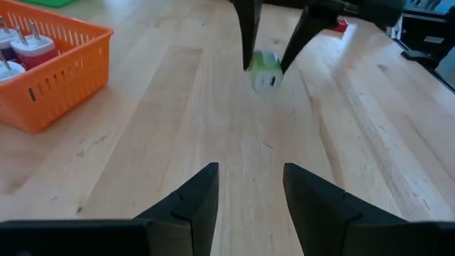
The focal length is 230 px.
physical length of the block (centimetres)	4
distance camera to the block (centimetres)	23
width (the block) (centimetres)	3
